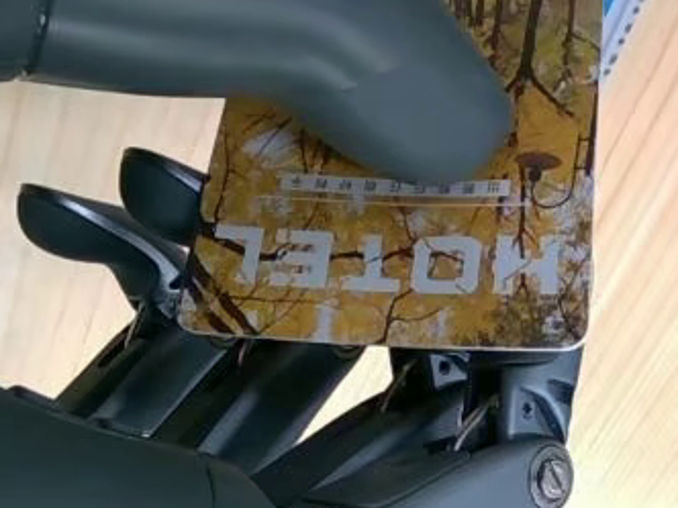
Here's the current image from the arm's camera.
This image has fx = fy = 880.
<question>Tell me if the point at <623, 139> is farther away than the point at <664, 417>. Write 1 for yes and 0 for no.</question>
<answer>0</answer>
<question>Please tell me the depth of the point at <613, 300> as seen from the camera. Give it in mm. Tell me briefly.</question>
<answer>Depth: 275mm.</answer>
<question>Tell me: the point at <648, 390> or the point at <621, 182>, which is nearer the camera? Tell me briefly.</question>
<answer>The point at <621, 182>, I think.</answer>
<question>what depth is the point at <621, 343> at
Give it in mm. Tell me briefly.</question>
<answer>Approximately 285mm.</answer>
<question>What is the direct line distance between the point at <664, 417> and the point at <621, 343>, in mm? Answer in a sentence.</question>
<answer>They're about 46mm apart.</answer>
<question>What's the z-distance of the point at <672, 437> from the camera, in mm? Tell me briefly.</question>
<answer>Estimated at 316mm.</answer>
